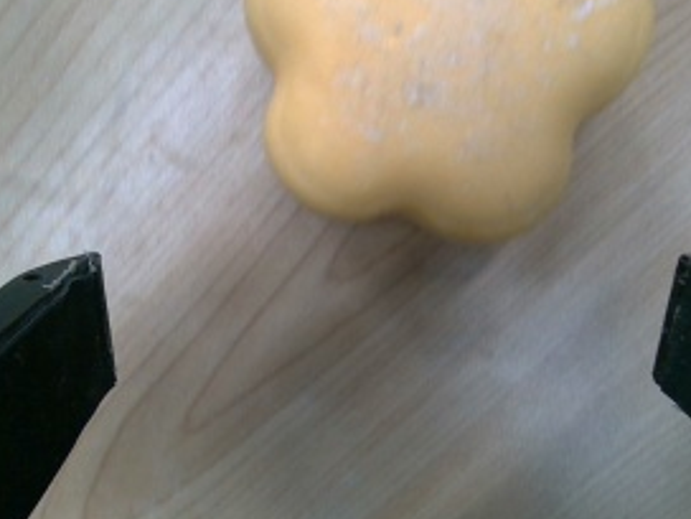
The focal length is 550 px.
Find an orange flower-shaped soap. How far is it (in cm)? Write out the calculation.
Pixel: (448, 85)
Endpoints: (270, 100), (610, 100)
Span in pixels = 610 - 270 = 340 px
Physical span ≈ 5.5 cm
Distance from the camera = focal length × physical span / span in pixels = 550 × 5.5 / 340 = 8.9 cm
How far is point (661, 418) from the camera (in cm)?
12.5
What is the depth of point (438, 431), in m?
0.127
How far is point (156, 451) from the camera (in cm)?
13.2
